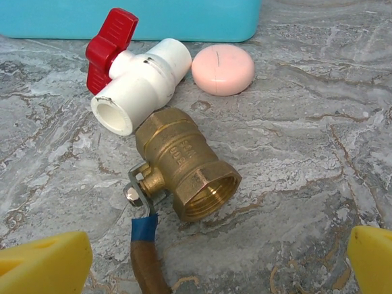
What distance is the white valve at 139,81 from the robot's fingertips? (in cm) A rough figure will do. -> approximately 11 cm
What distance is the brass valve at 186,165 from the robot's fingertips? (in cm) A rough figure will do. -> approximately 5 cm
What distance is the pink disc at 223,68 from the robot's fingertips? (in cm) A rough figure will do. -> approximately 14 cm
